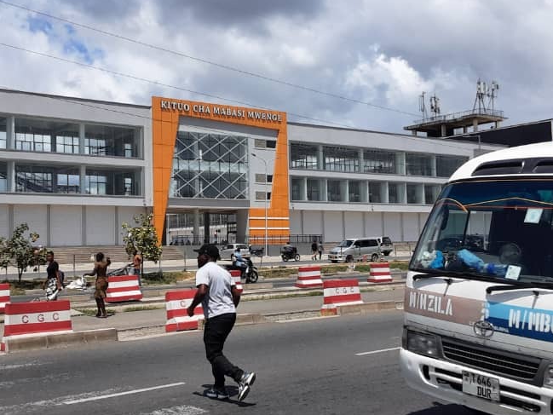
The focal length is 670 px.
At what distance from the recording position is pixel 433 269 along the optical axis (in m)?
6.16

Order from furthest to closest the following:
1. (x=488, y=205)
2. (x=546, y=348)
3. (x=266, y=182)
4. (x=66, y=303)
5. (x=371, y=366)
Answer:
1. (x=266, y=182)
2. (x=66, y=303)
3. (x=371, y=366)
4. (x=488, y=205)
5. (x=546, y=348)

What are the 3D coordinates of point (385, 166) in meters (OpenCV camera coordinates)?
(12.23, -4.60, 76.45)

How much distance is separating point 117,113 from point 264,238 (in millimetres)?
18529

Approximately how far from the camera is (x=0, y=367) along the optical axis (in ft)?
32.8

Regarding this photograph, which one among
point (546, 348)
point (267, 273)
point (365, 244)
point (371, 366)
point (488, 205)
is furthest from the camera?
point (365, 244)

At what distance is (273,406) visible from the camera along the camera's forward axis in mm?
7435

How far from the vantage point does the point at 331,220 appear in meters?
71.9

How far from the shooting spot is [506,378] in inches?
210

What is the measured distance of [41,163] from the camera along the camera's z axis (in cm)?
5230

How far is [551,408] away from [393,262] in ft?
147

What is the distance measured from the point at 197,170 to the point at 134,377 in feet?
172

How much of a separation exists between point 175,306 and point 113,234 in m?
44.2

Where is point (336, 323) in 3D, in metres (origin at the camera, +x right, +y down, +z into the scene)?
(1.36, 2.61, 15.18)

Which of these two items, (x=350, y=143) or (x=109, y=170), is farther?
(x=350, y=143)

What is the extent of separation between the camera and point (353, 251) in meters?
52.1

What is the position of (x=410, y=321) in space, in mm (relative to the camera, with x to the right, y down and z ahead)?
(1231, 1055, 6259)

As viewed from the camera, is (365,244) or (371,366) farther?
(365,244)

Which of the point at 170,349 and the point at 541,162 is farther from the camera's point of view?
the point at 170,349

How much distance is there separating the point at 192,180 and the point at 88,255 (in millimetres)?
12545

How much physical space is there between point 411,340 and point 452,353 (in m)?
0.51

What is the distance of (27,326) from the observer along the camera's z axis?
11905mm

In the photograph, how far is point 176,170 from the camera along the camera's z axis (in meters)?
59.3
